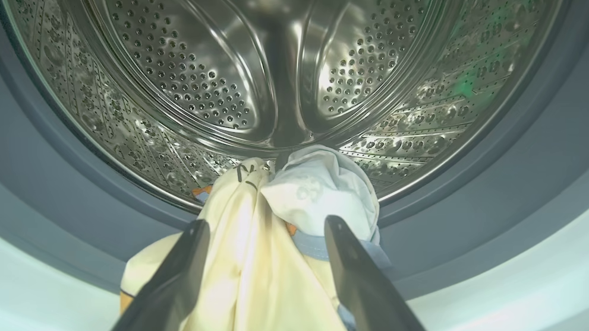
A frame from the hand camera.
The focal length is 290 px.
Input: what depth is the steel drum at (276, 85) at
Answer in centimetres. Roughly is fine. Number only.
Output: 45
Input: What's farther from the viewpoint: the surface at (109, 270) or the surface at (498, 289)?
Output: surface at (498, 289)
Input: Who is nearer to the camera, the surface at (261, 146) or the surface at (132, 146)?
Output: surface at (132, 146)
